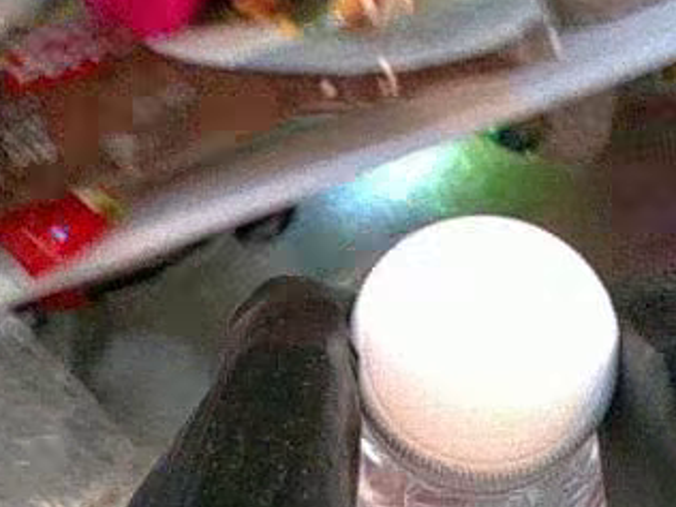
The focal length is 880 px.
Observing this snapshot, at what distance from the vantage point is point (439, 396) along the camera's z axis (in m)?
0.08

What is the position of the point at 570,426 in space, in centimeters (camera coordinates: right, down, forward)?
(2.3, 1.7, 8.3)

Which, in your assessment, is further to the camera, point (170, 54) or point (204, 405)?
point (170, 54)

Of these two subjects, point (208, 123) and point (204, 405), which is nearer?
point (204, 405)

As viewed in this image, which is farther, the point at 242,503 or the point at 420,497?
the point at 420,497

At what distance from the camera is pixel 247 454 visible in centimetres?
6.6

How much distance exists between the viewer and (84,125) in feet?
0.86

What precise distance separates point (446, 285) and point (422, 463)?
18 mm

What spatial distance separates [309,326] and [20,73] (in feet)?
0.77

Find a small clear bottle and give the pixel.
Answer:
(482, 377)

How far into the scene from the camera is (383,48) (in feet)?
0.82

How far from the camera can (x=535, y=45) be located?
23.9 cm

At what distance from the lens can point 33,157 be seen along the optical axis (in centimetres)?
26.6

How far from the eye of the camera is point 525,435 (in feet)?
0.27

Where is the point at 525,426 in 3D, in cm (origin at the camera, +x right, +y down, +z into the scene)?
(1.8, 1.7, 8.3)

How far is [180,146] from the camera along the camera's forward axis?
10.00 inches

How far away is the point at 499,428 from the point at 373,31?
185 millimetres
